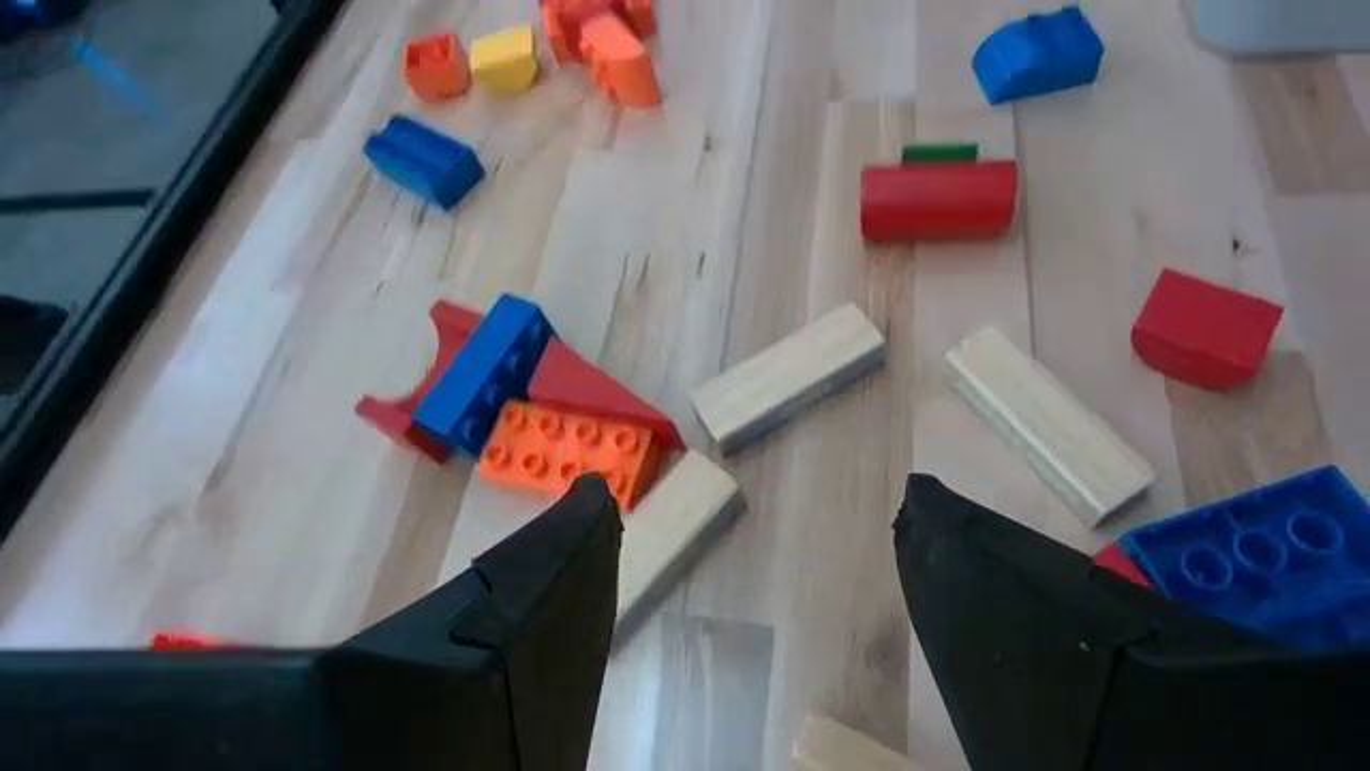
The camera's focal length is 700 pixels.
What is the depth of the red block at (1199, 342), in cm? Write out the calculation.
Physical size ≈ 3.6 cm
Edges: (1187, 382), (1219, 284)
Apparent size = √((1219 − 1187)² + (382 − 284)²) = 103 px
Distance = focal length × physical size / apparent size = 700 × 3.6 / 103 = 24.5 cm
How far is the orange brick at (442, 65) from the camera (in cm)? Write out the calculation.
Physical size ≈ 3.6 cm
Edges: (405, 73), (466, 61)
Apparent size = √((466 − 405)² + (73 − 61)²) = 62 px
Distance = focal length × physical size / apparent size = 700 × 3.6 / 62 = 40.6 cm
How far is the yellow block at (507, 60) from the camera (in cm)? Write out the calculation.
Physical size ≈ 4.0 cm
Edges: (469, 66), (535, 56)
Apparent size = √((535 − 469)² + (66 − 56)²) = 67 px
Distance = focal length × physical size / apparent size = 700 × 4.0 / 67 = 41.8 cm
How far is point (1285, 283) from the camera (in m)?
0.258
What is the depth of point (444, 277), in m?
0.351
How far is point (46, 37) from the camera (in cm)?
274.0
